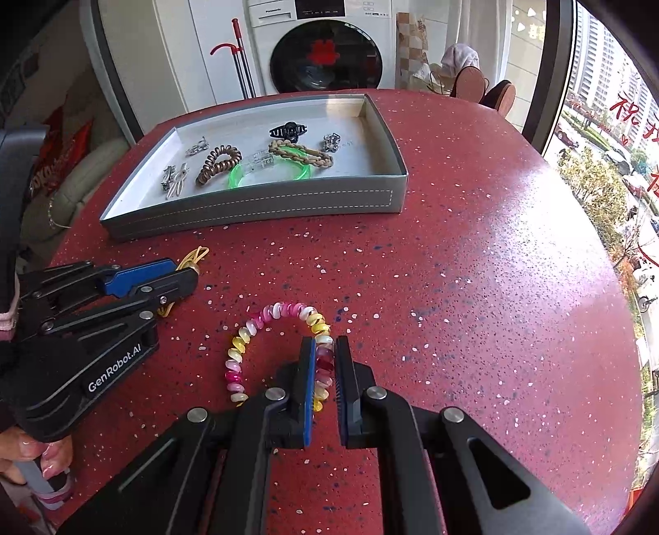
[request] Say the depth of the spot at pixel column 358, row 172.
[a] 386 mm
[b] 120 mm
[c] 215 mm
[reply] [c]
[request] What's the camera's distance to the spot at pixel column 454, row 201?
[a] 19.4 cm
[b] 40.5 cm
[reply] [a]
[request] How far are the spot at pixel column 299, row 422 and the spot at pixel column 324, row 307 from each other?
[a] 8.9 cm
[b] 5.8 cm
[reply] [a]
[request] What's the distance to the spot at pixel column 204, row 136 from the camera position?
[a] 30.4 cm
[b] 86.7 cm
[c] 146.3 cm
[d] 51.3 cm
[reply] [a]
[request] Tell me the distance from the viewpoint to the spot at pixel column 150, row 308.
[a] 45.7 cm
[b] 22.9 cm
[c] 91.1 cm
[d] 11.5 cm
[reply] [d]
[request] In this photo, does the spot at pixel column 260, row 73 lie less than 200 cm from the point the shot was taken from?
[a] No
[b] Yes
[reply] [b]
